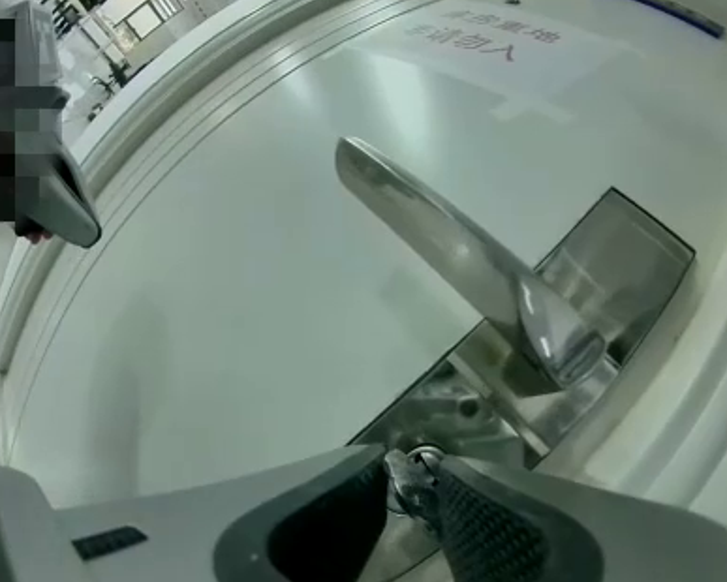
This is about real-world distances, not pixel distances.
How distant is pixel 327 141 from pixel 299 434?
0.784 feet

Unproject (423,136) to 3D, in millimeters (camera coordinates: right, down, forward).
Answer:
(44, -127, 214)

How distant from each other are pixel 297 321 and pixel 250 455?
0.087 m

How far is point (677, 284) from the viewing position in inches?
3.89

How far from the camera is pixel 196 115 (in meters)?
0.435

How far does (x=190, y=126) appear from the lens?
1.371 feet

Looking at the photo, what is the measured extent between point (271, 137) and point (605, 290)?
33.1 centimetres

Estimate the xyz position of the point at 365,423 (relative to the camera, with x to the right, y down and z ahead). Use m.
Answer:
(-0.001, 0.069, 0.140)

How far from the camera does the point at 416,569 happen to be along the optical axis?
9.5 centimetres

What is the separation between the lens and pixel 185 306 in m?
0.229

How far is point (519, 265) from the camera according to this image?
78mm

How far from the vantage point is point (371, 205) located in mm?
120

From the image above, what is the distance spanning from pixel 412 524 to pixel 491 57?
405 mm

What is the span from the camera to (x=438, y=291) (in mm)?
155

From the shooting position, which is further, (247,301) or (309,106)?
(309,106)

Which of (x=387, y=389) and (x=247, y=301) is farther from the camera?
(x=247, y=301)

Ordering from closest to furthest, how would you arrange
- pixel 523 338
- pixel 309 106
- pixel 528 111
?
pixel 523 338
pixel 528 111
pixel 309 106
